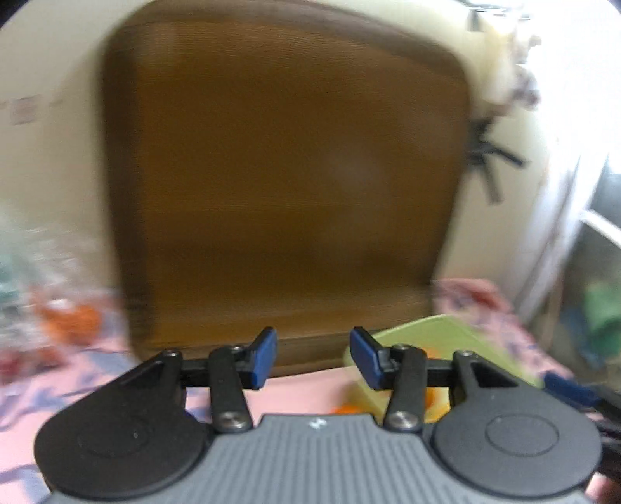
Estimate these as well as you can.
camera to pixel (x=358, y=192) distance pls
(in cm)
26.4 cm
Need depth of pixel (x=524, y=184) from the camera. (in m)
0.384 m
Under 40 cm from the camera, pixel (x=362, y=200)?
Yes
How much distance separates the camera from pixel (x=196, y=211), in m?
0.224 m
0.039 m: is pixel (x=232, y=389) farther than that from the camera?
Yes
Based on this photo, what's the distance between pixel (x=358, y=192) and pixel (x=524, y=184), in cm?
34.2 cm
